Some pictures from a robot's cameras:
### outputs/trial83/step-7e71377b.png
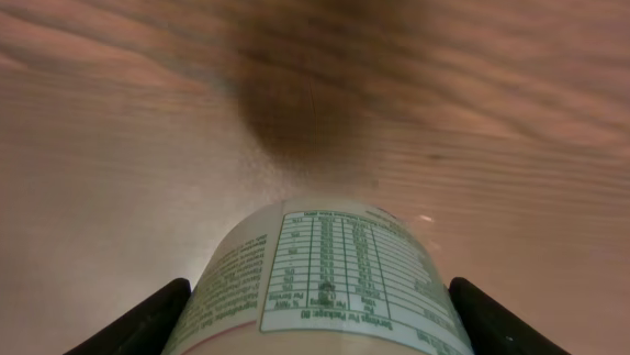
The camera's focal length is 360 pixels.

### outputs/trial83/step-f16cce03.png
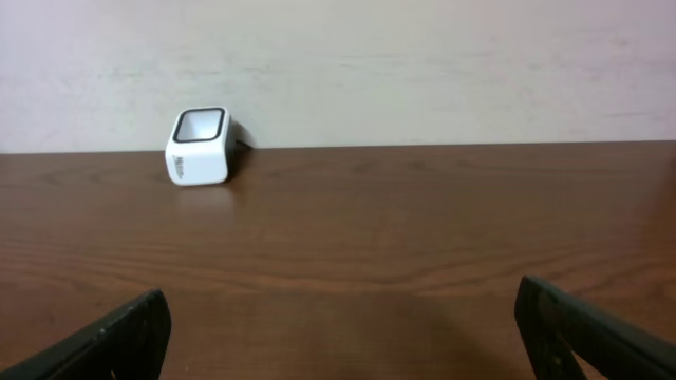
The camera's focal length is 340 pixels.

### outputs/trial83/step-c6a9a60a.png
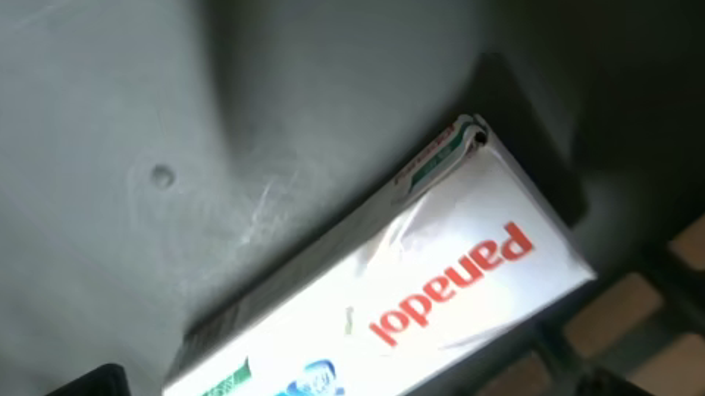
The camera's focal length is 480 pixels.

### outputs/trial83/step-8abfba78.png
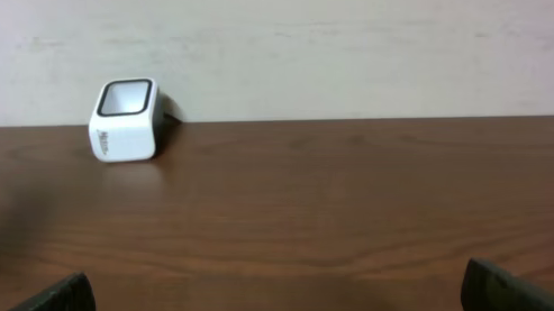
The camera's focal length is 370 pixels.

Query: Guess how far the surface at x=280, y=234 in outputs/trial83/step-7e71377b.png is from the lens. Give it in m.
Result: 0.081 m
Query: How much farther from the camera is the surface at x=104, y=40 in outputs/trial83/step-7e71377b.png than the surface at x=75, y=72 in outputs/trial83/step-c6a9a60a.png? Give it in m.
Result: 0.045 m
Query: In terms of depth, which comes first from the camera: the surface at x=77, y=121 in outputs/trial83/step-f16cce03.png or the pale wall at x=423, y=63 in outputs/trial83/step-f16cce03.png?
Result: the pale wall at x=423, y=63 in outputs/trial83/step-f16cce03.png
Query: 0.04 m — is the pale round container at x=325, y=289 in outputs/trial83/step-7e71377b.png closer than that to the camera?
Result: no
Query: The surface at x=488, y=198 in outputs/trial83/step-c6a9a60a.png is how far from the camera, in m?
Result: 0.116 m
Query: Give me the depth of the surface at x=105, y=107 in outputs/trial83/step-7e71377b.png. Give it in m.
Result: 0.174 m
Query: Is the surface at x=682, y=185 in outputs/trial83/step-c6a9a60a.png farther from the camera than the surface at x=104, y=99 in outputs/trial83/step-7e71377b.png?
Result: no
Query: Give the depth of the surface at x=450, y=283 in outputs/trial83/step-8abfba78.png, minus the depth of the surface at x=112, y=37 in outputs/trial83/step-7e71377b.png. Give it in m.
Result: 0.127 m
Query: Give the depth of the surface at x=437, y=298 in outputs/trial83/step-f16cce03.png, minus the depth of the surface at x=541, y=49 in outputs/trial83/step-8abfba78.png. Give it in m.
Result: -0.229 m
